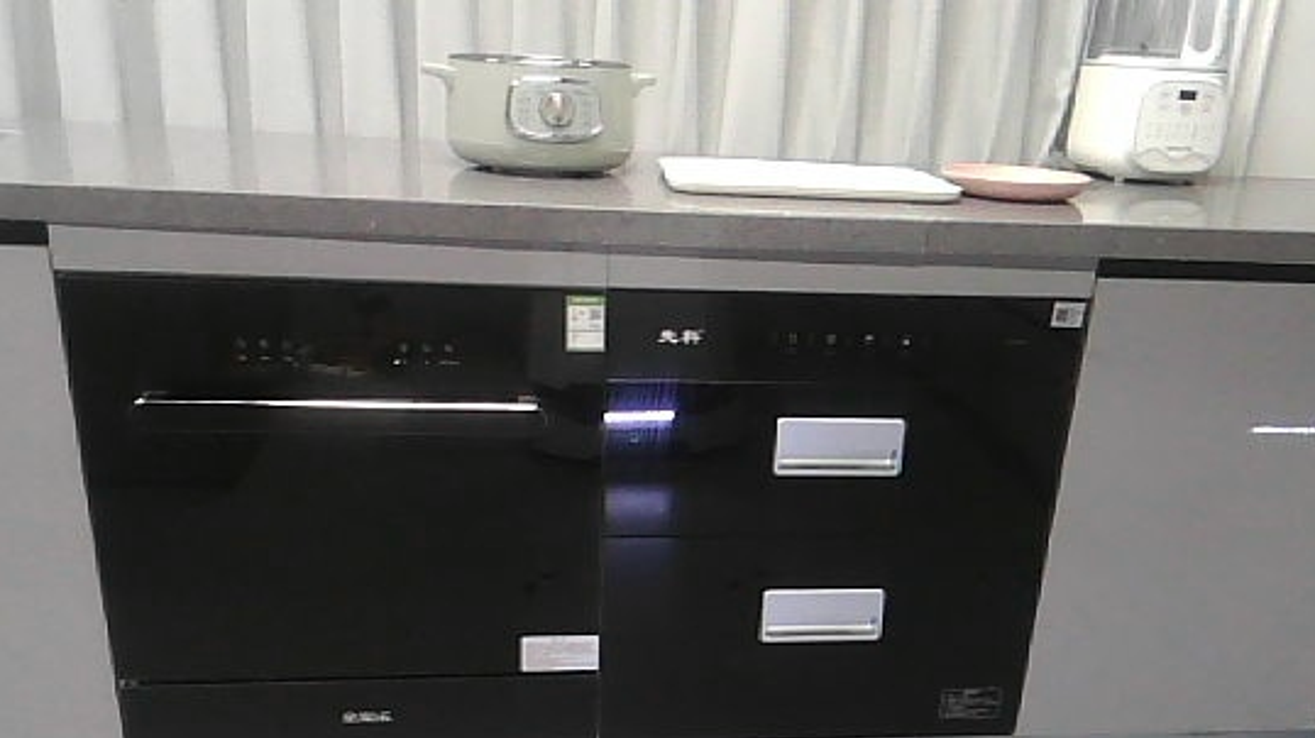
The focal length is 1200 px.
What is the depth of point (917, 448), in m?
1.528
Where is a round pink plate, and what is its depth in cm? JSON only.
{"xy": [1020, 182], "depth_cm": 155.5}
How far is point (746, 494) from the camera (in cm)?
151.6
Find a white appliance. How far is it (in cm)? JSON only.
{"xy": [1147, 116], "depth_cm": 180.9}
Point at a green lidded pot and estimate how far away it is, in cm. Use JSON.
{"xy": [538, 111], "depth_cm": 149.1}
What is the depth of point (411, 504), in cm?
146.3
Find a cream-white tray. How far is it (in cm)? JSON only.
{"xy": [810, 177], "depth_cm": 165.2}
